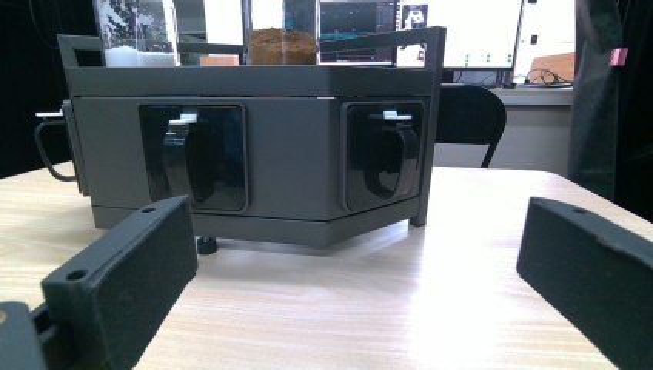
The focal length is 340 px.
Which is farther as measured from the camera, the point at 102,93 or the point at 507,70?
the point at 507,70

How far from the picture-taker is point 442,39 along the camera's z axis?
6.13 inches

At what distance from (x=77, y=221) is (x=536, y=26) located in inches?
111.48

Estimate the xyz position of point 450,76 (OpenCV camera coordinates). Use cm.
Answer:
(68.7, -59.9, 184.3)

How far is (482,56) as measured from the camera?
5.727 feet

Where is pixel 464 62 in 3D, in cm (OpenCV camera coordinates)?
(73.6, -65.1, 177.4)

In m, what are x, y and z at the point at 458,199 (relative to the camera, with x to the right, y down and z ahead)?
(0.090, 0.010, 0.229)

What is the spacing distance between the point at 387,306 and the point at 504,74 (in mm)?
1993

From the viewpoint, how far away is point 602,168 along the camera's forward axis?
77.0 centimetres

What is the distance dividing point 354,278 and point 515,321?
0.056 metres

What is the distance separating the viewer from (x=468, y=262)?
14.5 centimetres

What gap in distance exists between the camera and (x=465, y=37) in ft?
5.716

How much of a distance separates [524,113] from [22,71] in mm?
2110

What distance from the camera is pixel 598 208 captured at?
8.15 inches

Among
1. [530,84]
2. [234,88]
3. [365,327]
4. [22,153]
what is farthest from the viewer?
[530,84]

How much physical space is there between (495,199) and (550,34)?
268.2 cm

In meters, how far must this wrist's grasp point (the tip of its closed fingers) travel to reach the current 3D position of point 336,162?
0.027

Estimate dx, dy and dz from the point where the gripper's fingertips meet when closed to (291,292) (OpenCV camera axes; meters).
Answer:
(-0.021, 0.033, 0.012)

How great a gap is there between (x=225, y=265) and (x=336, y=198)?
0.183 feet

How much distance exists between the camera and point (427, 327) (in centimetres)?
10.6

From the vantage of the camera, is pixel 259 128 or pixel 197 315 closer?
pixel 197 315

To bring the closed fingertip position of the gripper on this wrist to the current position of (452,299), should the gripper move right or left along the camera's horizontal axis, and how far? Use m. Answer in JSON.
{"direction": "right", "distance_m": 0.036}

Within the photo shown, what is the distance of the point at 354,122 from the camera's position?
0.133m

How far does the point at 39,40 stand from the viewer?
4.379ft

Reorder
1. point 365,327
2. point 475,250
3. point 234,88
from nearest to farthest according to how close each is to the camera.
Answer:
point 365,327
point 234,88
point 475,250

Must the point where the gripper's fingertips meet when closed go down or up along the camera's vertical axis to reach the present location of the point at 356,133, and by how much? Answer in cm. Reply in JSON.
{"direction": "up", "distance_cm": 2.7}
